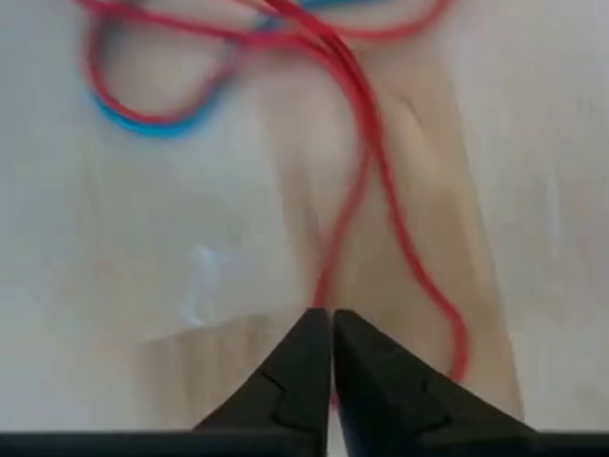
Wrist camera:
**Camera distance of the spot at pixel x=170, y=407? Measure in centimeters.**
roughly 11.0 centimeters

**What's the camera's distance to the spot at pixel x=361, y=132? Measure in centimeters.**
roughly 11.2 centimeters

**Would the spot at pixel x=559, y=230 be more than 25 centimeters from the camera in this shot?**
no

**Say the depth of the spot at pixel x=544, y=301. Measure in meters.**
roughly 0.115 meters

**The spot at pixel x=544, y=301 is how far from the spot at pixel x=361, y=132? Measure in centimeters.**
roughly 5.8 centimeters

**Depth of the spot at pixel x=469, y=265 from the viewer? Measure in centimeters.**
roughly 11.3 centimeters

